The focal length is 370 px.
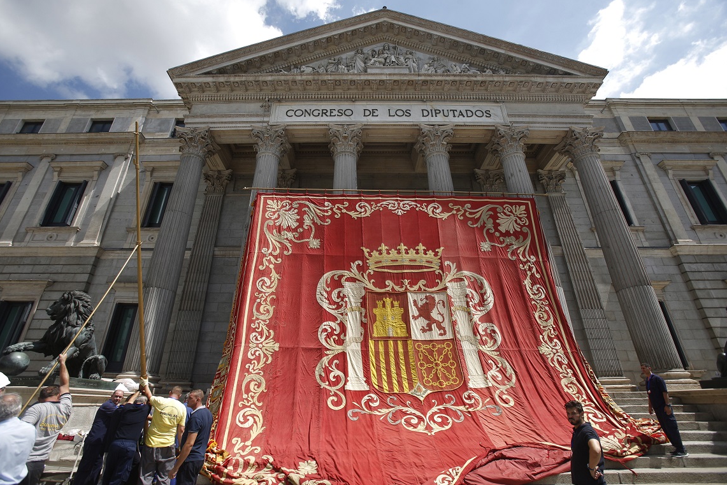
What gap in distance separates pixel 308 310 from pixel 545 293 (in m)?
5.95

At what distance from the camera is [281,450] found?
6.18 meters

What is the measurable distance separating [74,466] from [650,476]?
893 cm

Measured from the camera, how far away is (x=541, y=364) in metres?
8.22

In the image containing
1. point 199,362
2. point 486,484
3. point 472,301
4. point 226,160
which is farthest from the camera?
point 226,160

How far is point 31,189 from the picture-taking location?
16900 millimetres

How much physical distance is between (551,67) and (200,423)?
1684cm

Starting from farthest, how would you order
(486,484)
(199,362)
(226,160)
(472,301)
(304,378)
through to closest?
(226,160) → (199,362) → (472,301) → (304,378) → (486,484)

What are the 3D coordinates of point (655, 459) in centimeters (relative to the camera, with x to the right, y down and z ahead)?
(467, 346, 608)

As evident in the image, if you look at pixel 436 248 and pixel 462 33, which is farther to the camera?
pixel 462 33

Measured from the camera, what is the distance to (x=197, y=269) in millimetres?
14804

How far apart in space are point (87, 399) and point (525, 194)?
39.2 feet

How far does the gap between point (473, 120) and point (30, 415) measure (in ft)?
47.2

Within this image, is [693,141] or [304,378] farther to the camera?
[693,141]

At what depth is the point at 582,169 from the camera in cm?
1363

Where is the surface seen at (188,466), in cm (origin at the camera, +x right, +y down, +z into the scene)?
(-207, 264, 438)

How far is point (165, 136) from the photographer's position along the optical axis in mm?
18492

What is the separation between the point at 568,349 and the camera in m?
8.62

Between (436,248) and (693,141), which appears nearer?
(436,248)

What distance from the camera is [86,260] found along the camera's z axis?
50.3 feet

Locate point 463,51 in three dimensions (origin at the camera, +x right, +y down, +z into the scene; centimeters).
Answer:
(419, -803, 1559)

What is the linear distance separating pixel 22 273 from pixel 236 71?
12.1 meters

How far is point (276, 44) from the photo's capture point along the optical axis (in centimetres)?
1483
